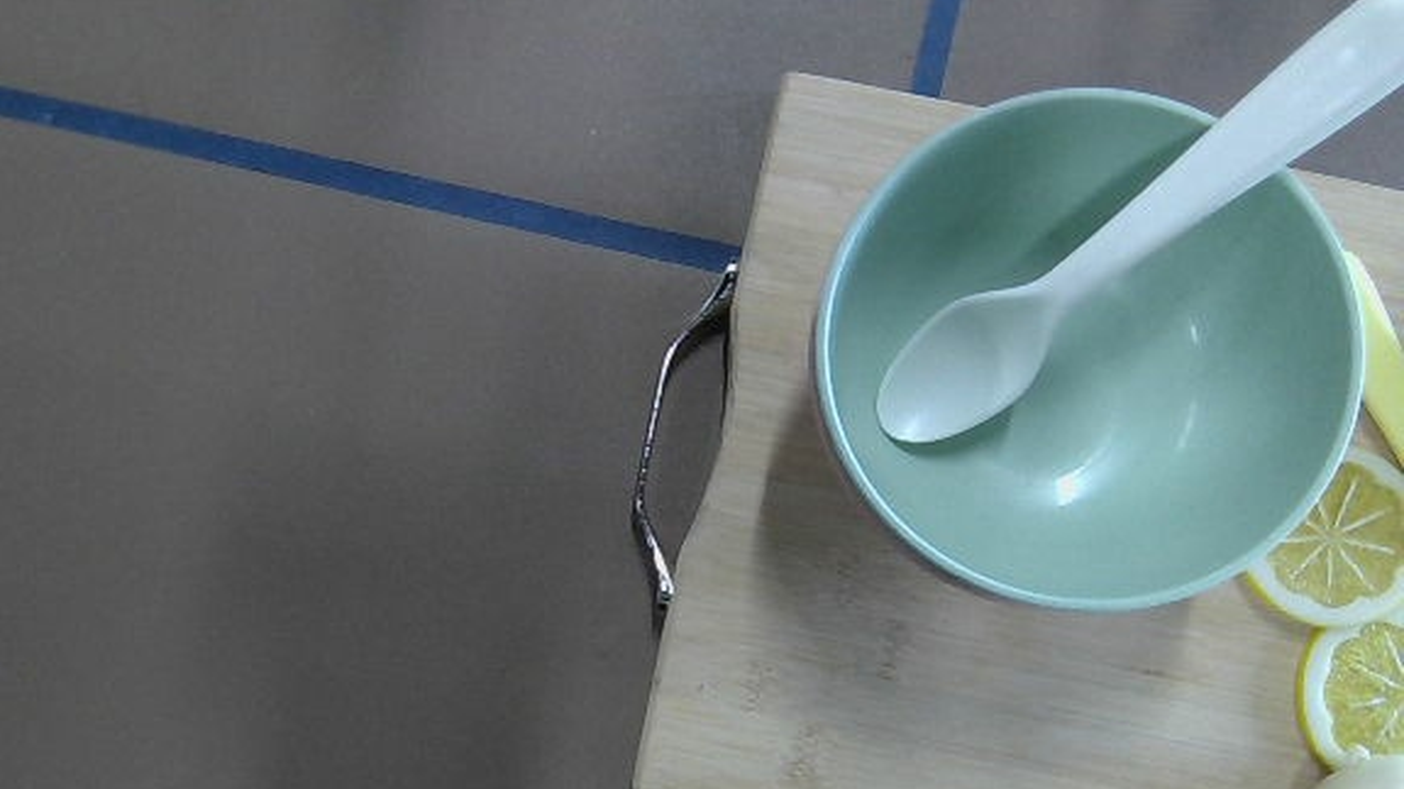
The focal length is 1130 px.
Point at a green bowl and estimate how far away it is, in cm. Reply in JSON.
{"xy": [1185, 423], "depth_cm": 32.4}
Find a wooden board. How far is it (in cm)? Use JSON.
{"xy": [848, 697], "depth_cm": 35.8}
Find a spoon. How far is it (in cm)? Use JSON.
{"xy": [973, 357], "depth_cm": 32.5}
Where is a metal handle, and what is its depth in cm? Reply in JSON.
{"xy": [711, 318], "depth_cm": 37.3}
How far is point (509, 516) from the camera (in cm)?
37.3
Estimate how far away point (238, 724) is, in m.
0.372
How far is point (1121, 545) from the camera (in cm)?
31.2
